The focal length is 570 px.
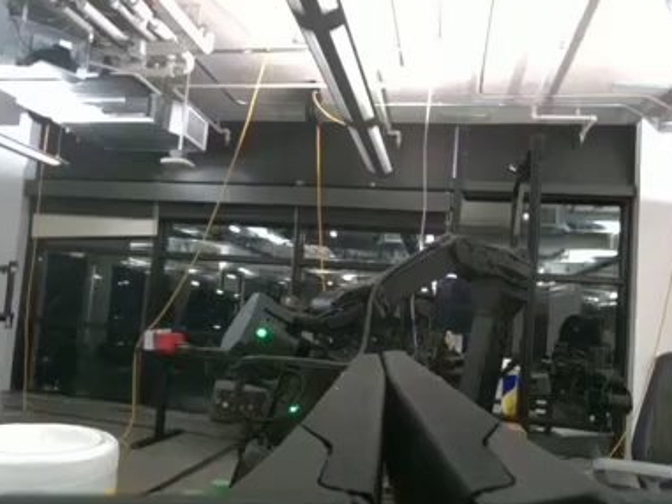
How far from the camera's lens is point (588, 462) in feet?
6.515

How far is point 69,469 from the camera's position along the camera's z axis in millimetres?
338

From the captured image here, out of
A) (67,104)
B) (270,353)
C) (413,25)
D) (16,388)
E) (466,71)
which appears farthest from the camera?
(16,388)

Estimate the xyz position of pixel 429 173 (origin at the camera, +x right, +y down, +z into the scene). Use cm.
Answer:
(80.2, -67.0, 494.4)

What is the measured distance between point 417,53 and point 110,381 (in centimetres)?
380.5

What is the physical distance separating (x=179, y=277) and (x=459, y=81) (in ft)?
9.573

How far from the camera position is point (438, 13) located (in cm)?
353.9

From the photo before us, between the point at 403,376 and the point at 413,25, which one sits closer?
the point at 403,376

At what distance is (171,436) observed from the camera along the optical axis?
469.9 cm

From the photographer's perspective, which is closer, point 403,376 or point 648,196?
point 403,376

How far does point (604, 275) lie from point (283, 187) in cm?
282.7

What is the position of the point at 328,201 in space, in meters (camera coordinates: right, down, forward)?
(-0.062, -0.437, 5.042)

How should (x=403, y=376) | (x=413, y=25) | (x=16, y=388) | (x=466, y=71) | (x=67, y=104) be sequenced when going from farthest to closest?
(x=16, y=388), (x=67, y=104), (x=466, y=71), (x=413, y=25), (x=403, y=376)

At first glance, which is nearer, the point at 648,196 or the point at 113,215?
the point at 648,196

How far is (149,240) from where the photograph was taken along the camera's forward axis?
208.26 inches

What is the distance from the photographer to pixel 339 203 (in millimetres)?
5027

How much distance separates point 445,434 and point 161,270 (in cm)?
539.4

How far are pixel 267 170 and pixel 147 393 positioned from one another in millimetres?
2232

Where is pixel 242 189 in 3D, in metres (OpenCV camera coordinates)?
(-0.848, -0.565, 5.215)

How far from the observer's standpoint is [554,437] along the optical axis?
6.746 ft

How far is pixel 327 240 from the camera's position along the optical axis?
16.390ft

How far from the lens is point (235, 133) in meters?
5.333

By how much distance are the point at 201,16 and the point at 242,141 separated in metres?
1.555
